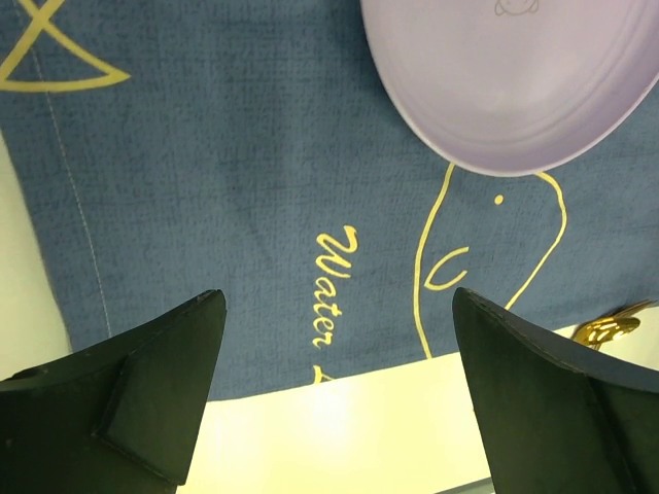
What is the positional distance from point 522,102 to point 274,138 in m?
0.150

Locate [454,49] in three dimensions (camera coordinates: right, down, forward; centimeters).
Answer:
(6.3, -10.5, 21.1)

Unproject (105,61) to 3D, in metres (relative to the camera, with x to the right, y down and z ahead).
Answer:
(-0.095, -0.077, 0.165)

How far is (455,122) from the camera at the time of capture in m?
0.228

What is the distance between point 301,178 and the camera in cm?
21.7

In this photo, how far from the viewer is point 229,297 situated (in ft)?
0.769

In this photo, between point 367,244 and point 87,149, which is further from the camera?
point 367,244

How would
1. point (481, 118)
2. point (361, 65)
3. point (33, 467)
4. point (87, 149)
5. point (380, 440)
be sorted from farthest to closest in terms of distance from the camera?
point (380, 440), point (481, 118), point (361, 65), point (87, 149), point (33, 467)

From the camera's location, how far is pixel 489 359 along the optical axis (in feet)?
0.370

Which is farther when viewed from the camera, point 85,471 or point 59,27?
point 59,27

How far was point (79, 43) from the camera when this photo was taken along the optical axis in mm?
160

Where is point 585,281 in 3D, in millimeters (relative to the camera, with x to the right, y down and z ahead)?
(211, 28, 336)

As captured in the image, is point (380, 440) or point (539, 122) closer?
point (539, 122)

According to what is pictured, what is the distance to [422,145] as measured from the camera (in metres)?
0.230

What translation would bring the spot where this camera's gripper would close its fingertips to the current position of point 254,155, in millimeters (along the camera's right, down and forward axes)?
(-41, -65, 54)

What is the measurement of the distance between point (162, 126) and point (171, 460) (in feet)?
0.464

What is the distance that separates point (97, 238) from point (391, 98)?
15.8 centimetres

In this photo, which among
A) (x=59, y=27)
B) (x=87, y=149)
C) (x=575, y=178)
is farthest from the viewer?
(x=575, y=178)

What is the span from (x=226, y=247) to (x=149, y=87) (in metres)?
0.086

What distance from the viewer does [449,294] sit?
0.292 metres

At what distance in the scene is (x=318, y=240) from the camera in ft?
0.779

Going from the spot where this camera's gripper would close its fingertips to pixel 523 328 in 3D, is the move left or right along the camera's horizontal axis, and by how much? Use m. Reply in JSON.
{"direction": "right", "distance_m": 0.047}

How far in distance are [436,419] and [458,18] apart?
313 mm

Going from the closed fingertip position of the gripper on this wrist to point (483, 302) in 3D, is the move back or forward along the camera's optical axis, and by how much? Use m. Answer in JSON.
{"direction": "back", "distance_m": 0.024}

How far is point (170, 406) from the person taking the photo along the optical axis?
102mm

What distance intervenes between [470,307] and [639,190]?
0.269 meters

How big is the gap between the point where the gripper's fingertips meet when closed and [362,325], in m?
0.134
